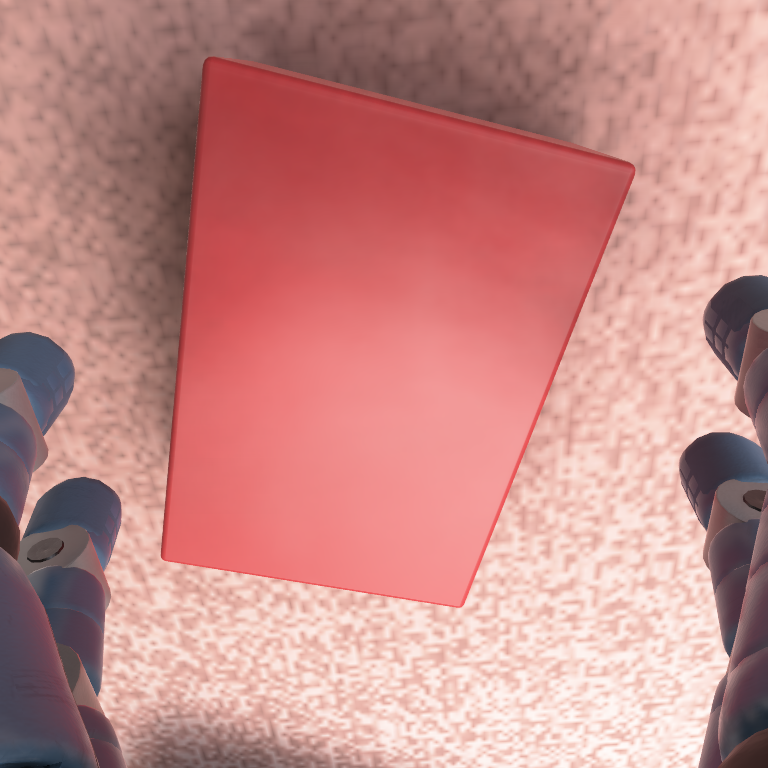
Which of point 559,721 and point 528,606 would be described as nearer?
point 528,606

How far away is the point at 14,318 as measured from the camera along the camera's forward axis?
186 mm

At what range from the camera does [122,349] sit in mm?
191

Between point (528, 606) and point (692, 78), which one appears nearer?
point (692, 78)

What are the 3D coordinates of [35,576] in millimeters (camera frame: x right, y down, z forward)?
(-65, 36, 113)

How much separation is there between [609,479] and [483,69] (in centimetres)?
14.0

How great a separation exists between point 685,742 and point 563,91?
29.0 centimetres

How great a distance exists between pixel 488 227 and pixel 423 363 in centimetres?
3.5

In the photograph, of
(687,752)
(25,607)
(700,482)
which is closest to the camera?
(25,607)

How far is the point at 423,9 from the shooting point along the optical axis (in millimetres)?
151

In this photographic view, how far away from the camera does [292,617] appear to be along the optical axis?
245 mm

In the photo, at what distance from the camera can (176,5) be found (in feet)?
0.491

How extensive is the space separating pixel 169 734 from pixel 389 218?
10.39 inches

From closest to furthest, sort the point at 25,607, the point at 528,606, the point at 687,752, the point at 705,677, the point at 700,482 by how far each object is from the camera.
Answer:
1. the point at 25,607
2. the point at 700,482
3. the point at 528,606
4. the point at 705,677
5. the point at 687,752

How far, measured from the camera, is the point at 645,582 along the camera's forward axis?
238 mm

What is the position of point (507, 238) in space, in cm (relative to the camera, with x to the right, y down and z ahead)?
(2.7, -3.1, 13.1)

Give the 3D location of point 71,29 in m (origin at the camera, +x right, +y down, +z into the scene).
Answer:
(-0.078, -0.088, 0.152)

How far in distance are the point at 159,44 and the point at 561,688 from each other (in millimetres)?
281

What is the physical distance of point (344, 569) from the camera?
0.174 meters

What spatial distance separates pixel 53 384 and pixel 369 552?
93 millimetres

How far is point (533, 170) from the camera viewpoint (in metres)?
0.125

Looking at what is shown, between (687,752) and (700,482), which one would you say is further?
(687,752)

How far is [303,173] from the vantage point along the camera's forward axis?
125mm
